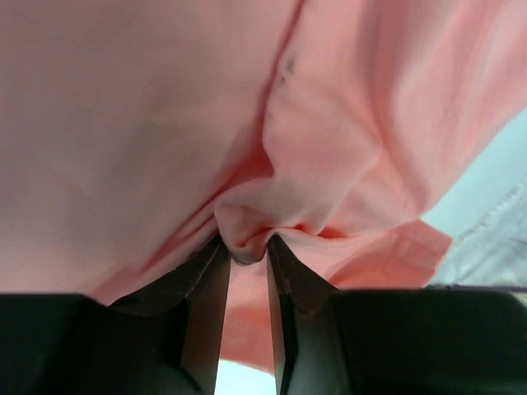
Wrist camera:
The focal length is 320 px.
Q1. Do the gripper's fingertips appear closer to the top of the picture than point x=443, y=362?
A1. yes

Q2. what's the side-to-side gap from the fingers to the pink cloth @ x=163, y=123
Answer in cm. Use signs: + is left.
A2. 2.5

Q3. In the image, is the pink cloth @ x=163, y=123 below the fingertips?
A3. no

